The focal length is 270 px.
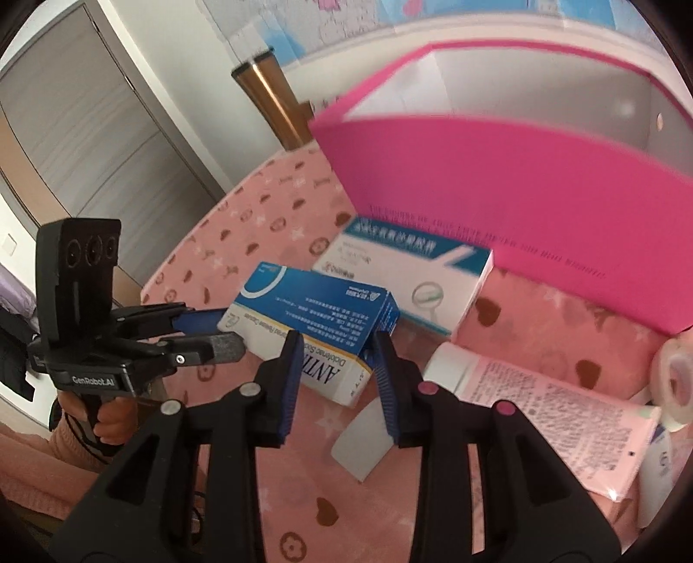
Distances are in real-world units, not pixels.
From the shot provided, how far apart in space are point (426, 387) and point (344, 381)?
4.6cm

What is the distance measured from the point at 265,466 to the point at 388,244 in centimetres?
17.1

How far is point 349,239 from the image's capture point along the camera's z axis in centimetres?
20.2

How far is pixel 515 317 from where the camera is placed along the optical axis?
130 millimetres

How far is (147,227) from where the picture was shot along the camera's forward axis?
102.3 cm

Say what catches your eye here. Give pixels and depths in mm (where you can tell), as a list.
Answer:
- open magenta box (498,182): 104 mm
- tape roll (676,377)
- white card (364,442): 98 mm
- white cap (444,366): 105 mm

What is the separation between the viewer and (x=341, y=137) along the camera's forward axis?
0.493 feet

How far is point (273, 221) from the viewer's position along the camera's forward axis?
300mm

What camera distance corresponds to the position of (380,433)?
0.099 m

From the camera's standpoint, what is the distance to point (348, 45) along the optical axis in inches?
12.67

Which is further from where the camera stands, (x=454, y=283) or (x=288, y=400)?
(x=454, y=283)

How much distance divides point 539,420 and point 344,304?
0.350 feet

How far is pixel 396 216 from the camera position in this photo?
185 millimetres

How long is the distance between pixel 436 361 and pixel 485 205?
0.083 meters

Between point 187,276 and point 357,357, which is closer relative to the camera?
point 357,357

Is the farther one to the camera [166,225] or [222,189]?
[222,189]

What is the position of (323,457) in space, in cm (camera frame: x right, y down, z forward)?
(-0.8, 10.4, 12.4)

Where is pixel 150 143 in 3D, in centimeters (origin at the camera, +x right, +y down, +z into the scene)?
(-88.1, -60.5, 91.6)
